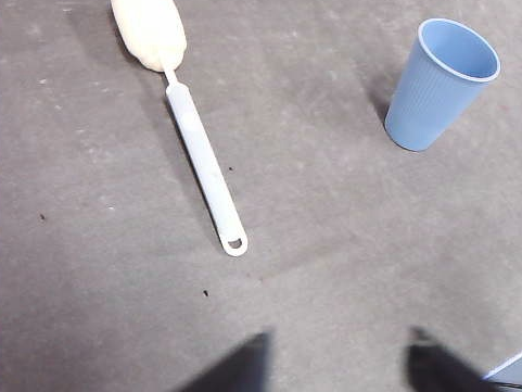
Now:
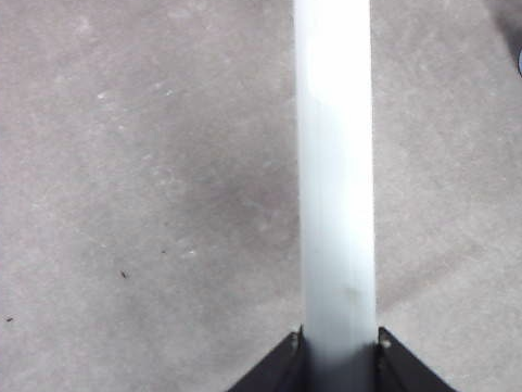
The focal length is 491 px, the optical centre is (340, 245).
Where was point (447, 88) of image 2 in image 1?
[334, 129]
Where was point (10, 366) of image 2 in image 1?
out of view
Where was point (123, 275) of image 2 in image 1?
[42, 218]
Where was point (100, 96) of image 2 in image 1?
[41, 81]
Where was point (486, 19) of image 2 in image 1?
[362, 93]
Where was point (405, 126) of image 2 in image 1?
[302, 148]
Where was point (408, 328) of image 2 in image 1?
[300, 288]
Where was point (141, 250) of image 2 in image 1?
[63, 200]
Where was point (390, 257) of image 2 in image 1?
[287, 235]
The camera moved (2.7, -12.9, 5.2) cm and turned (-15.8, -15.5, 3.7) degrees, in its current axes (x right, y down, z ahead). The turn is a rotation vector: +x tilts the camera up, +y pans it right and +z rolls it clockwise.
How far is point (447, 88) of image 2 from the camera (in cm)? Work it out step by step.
Match in image 1: (334, 129)
Lens distortion: small
Corrected for the turn = (334, 129) rotated by (15.8, 15.5, -3.7) degrees = (464, -40)
Disparity in y = -40 − 88 = -128 px
Pixels from centre = -40 − 245 = -285 px
Depth = (focal length × move down − pixels from centre × move ahead) ÷ disparity = (491 × (-12.9) − (-285) × 5.2) ÷ (-128) = (-6333.9 − (-1482)) ÷ (-128) = -4851.9 ÷ (-128) = 37.9 cm
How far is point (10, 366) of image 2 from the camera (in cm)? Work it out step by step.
Match in image 1: out of view, so can't triangulate
Depth ≈ 30.2 cm
